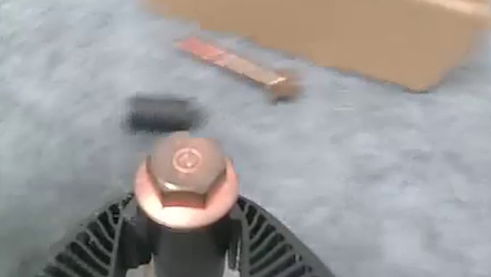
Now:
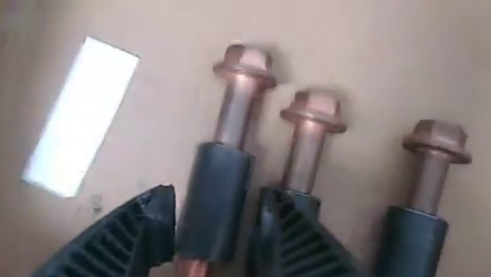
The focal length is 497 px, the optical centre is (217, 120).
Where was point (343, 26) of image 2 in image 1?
out of view
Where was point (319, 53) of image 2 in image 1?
out of view
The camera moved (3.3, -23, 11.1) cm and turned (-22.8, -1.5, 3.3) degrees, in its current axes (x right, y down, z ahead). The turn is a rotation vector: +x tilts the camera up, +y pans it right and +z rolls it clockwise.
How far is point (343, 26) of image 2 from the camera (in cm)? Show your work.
In image 1: out of view, so can't triangulate
Depth ≈ 17.7 cm
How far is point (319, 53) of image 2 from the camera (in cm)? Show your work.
In image 1: out of view, so can't triangulate
Depth ≈ 17.5 cm
